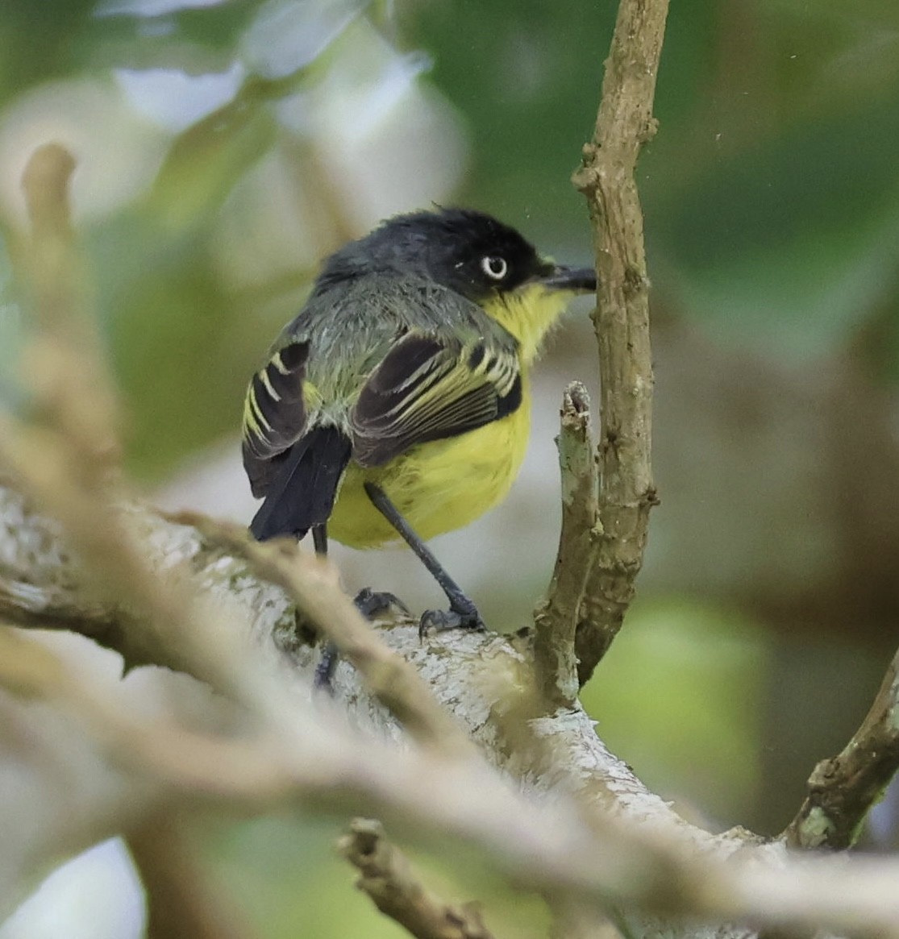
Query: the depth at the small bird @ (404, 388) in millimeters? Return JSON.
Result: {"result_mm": 361}
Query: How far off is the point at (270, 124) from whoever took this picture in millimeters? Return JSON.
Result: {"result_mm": 428}
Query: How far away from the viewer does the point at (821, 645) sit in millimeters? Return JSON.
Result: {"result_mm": 402}
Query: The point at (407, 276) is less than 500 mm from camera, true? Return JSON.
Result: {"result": true}
